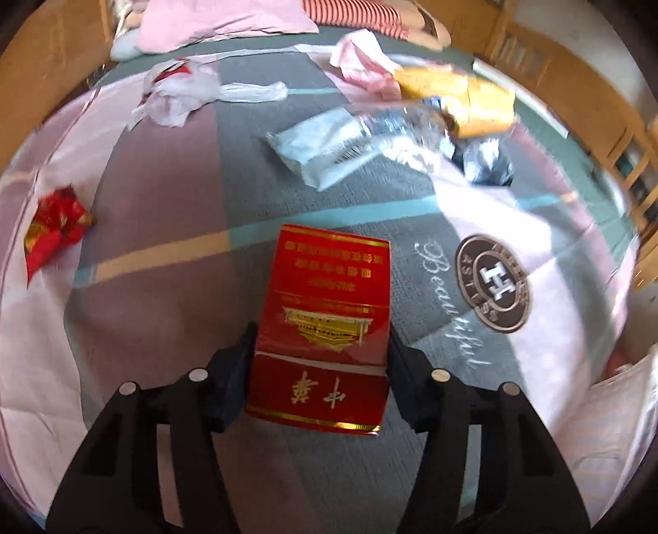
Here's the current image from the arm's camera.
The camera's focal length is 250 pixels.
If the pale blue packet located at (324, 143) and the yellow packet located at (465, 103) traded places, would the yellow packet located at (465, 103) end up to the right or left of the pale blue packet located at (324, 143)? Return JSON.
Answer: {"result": "left"}
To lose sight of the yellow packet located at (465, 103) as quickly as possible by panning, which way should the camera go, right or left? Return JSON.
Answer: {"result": "left"}
